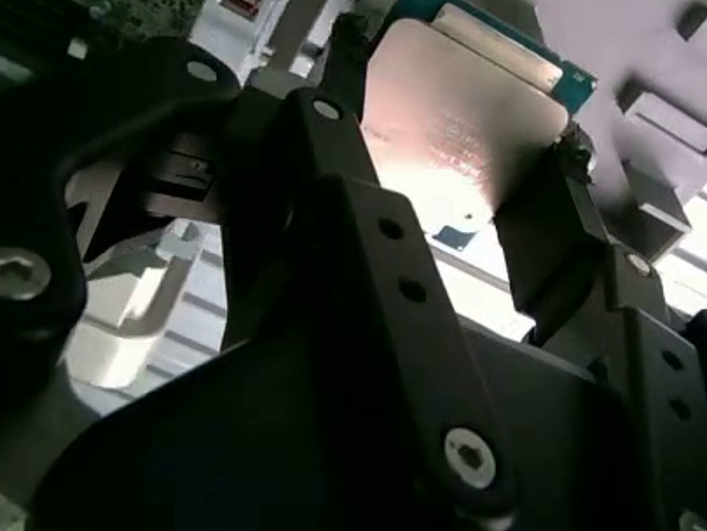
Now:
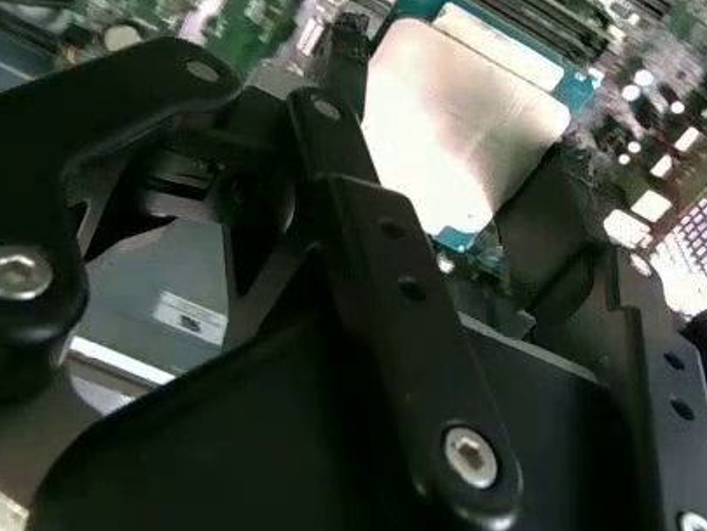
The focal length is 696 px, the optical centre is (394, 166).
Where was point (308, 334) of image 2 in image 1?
on the gripper
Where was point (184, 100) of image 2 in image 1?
on the gripper
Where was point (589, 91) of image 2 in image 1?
moved
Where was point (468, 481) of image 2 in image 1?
on the gripper
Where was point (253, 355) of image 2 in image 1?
on the gripper
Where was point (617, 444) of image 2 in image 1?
on the gripper
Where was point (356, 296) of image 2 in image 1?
on the gripper
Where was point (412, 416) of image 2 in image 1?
on the gripper
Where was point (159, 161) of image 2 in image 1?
on the gripper
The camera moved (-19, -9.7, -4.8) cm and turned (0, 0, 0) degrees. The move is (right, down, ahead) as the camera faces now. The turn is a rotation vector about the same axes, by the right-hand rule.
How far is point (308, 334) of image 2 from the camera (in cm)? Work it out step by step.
In image 1: it moves with the camera, so can't triangulate
Estimated depth ≈ 7.7 cm
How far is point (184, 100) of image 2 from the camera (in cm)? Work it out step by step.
In image 1: it moves with the camera, so can't triangulate
Estimated depth ≈ 9.7 cm
